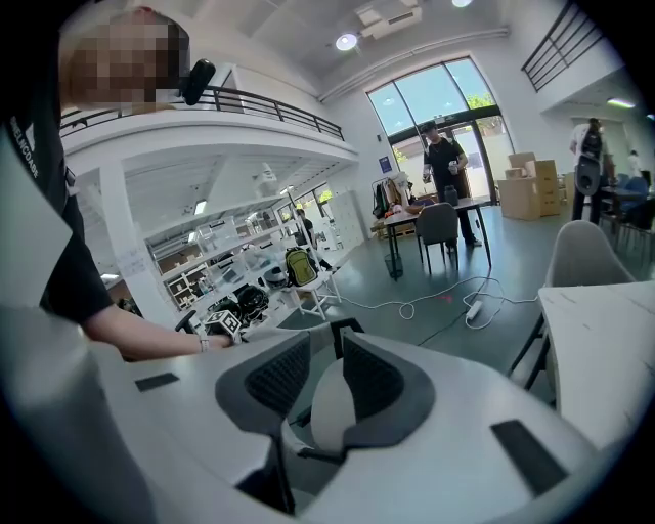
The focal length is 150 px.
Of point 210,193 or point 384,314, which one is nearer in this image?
point 384,314

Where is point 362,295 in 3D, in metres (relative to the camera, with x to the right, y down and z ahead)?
(0.425, 0.466, 1.846)

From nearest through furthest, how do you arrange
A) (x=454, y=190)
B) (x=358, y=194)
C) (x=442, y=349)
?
(x=442, y=349), (x=454, y=190), (x=358, y=194)

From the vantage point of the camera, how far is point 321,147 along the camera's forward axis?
9.299 ft

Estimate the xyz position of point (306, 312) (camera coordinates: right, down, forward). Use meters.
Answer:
(-0.275, 0.701, 1.885)

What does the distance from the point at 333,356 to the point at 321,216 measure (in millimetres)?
5263

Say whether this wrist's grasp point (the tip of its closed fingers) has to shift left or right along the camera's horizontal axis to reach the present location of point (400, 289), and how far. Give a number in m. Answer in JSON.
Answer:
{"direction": "right", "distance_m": 0.837}

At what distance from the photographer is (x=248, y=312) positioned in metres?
1.575

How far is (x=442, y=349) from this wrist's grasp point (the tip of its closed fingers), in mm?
1198

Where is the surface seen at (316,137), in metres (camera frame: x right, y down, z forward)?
(-0.225, -2.356, 2.597)

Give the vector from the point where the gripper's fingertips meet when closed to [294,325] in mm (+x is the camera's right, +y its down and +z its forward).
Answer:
(-390, 751, 1595)

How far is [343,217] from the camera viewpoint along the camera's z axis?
4983 millimetres

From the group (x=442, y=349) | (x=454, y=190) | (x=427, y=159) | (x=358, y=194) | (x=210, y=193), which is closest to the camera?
(x=442, y=349)

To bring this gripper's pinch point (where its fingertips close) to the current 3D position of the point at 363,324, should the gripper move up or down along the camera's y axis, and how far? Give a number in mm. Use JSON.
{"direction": "down", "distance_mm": 583}

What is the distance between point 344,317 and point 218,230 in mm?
1604

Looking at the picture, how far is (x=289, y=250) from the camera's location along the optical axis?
5.594ft

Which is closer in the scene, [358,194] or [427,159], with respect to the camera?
[427,159]

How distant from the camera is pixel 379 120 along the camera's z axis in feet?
11.146

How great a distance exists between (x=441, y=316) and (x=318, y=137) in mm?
3490

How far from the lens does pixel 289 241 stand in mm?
2054

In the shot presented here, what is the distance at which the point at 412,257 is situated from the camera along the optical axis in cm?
224.9

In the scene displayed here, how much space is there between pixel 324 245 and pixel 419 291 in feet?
15.522

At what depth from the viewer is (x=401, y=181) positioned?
145.00 inches

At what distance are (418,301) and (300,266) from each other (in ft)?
4.123

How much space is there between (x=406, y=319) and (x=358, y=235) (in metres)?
3.950

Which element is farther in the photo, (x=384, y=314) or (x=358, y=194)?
(x=358, y=194)

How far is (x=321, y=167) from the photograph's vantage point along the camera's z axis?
440.5cm
